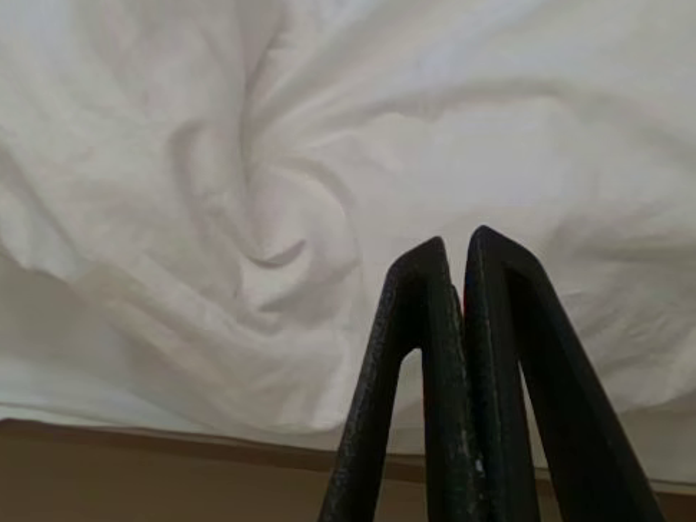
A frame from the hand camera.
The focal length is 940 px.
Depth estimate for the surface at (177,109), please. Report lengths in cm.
33.9
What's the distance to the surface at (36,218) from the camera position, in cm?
33.9
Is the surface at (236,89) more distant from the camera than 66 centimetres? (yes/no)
no
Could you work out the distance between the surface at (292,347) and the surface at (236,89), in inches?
4.0
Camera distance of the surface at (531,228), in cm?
36.5
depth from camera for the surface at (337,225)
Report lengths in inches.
14.5
